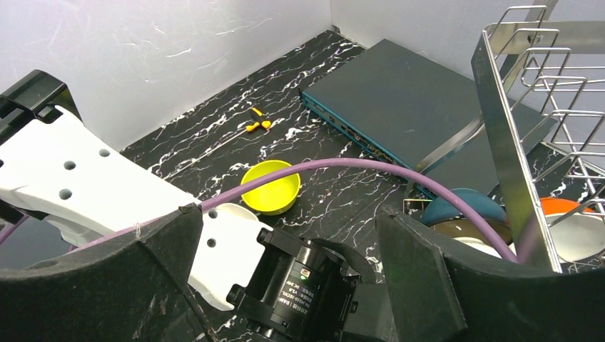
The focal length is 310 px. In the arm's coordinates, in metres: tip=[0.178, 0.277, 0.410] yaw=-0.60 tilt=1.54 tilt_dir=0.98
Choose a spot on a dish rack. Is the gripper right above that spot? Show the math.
Dish rack: at (528, 51)
Spot straight below the gripper: below the picture
Error right in the picture: about 0.204 m
Error up in the picture: about 0.170 m
Picture right, in the arm's axes = (cos(yaw), sin(yaw)) = (cos(-0.60), sin(-0.60)) = (0.825, -0.565)
Picture up, in the arm's axes = (-sin(yaw), cos(yaw)) = (0.565, 0.825)
Move = error right * picture right + error up * picture up = 0.204 * (0.825, -0.565) + 0.170 * (0.565, 0.825) = (0.264, 0.025) m
New position = tip + move = (0.178, 0.277) + (0.264, 0.025) = (0.442, 0.302) m
Length of the move = sqrt(0.264^2 + 0.025^2) = 0.265 m
Lined up (within 0.02 m)? 0.265 >= 0.02, so no
